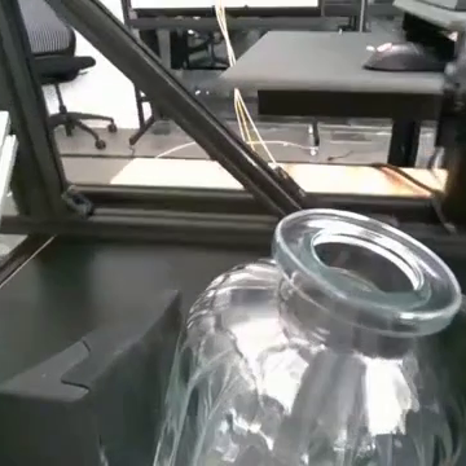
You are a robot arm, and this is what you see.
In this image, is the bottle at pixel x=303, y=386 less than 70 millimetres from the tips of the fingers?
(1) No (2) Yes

(2)

